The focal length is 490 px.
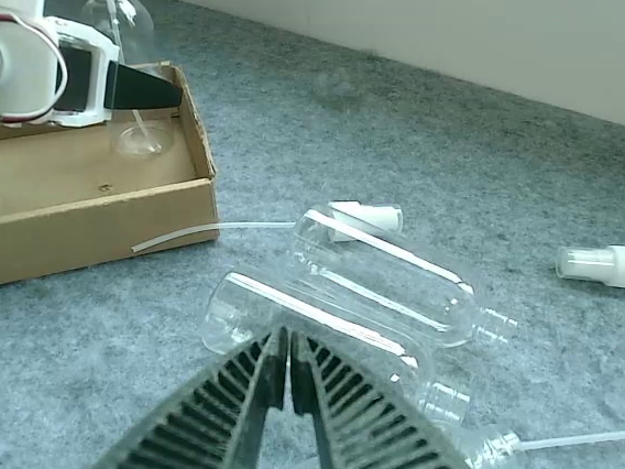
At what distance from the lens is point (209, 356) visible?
0.226 meters

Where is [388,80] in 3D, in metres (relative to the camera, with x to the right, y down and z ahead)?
(0.067, -0.133, 0.433)

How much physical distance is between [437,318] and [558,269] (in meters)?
0.078

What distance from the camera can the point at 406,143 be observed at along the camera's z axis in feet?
1.188

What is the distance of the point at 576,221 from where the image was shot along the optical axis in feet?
0.991

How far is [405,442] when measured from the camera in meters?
0.085

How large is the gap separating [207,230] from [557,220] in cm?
21.0

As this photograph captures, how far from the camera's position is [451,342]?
0.768ft

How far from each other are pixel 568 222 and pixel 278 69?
0.890ft

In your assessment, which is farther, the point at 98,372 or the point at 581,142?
the point at 581,142

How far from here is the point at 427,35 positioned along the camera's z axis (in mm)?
437

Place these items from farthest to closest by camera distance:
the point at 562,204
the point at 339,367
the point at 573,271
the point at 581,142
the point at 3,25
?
the point at 581,142 → the point at 562,204 → the point at 573,271 → the point at 3,25 → the point at 339,367

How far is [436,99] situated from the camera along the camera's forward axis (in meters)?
0.410

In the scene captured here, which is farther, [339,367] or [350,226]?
[350,226]

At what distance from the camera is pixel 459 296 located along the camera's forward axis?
0.840ft

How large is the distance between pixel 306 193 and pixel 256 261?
0.066 meters

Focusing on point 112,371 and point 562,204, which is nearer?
point 112,371

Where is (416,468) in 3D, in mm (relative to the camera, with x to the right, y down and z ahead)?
(17, 38, 79)

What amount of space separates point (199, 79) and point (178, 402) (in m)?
0.376

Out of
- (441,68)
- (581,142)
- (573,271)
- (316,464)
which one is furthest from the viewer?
(441,68)

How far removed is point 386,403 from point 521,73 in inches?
15.36

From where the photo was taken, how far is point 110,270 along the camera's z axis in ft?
0.865

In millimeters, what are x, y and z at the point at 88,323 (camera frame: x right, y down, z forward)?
(-106, 42, 239)
